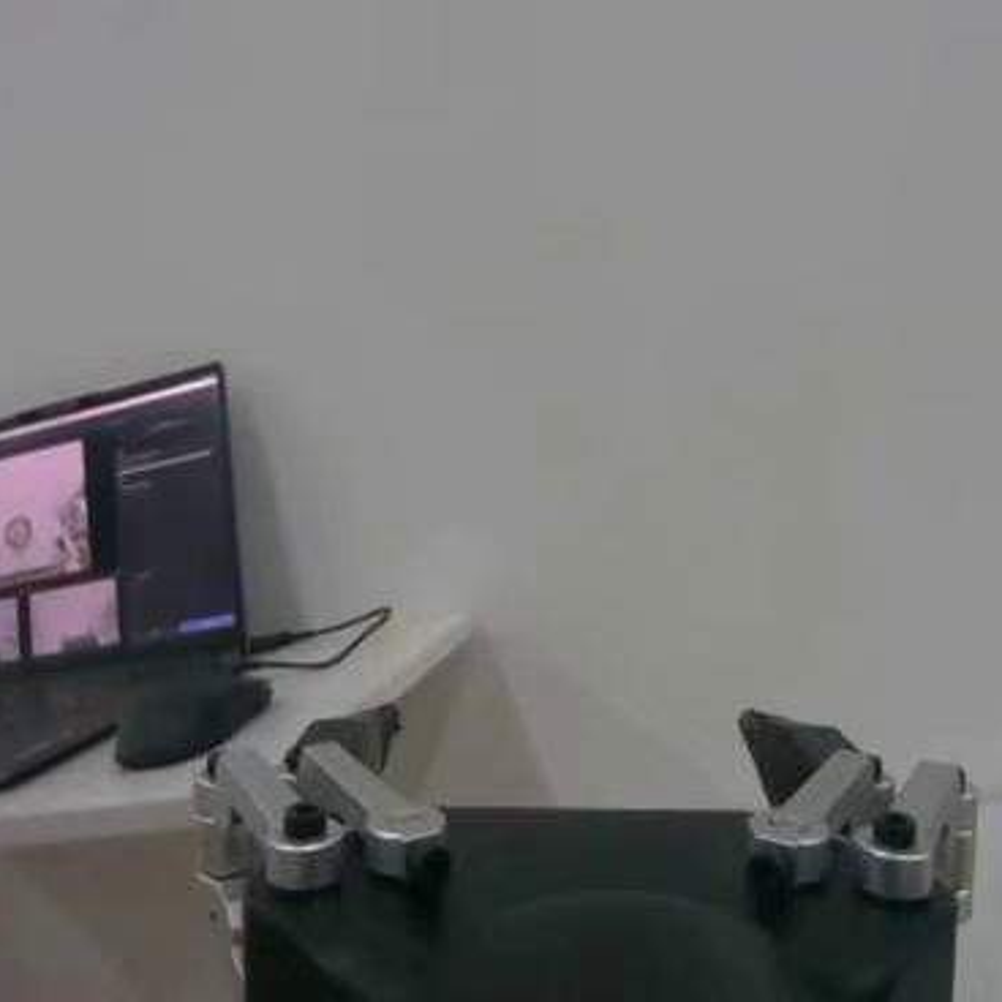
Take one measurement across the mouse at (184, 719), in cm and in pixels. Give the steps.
Real size: about 8.7 cm
Opposite edges: (118, 736), (269, 698)
Size in pixels = sqrt((269 - 118)^2 + (736 - 698)^2) = 156 px
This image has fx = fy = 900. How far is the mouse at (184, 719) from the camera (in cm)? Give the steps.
Depth = focal length * real size / size in pixels = 900 * 8.7 / 156 = 50.2 cm
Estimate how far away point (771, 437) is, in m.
0.681
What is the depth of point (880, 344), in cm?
65.6
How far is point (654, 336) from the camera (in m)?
0.693
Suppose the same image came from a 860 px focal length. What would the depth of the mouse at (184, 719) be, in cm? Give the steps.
Depth = focal length * real size / size in pixels = 860 * 8.7 / 156 = 48.0 cm
